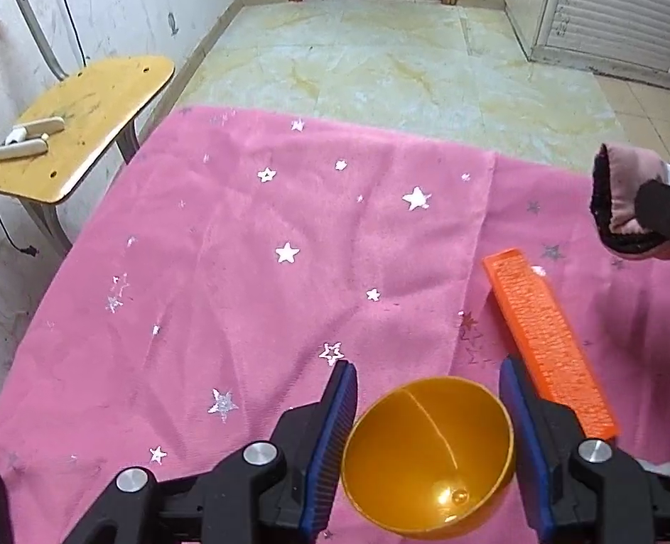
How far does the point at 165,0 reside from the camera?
133.2 cm

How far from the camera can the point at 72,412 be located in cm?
17.5

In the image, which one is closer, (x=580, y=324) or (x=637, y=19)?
(x=580, y=324)

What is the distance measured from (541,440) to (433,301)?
0.384 feet

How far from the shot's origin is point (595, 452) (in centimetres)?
6.7

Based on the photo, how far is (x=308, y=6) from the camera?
198.0cm

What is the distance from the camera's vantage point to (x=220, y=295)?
0.664 ft

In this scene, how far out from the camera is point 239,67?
1.677 metres

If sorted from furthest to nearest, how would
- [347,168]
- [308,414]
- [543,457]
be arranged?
[347,168]
[308,414]
[543,457]

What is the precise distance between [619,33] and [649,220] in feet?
6.364

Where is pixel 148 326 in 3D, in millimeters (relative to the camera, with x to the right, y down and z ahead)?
(-91, 26, 197)

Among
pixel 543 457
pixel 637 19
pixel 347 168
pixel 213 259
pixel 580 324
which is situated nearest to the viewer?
pixel 543 457

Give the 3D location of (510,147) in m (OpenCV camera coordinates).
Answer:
(0.562, -0.412, 1.303)

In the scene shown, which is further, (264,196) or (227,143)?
(227,143)

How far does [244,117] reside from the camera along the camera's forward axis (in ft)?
0.887

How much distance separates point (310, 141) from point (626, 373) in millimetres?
211

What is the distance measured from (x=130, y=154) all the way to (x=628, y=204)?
103.5cm

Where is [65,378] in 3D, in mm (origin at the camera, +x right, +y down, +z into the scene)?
(-138, 52, 184)

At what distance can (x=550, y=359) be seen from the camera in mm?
150

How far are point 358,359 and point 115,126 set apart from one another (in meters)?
0.650

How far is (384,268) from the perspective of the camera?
20.3cm

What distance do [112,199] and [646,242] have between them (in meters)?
0.280

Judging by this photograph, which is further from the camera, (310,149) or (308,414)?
(310,149)
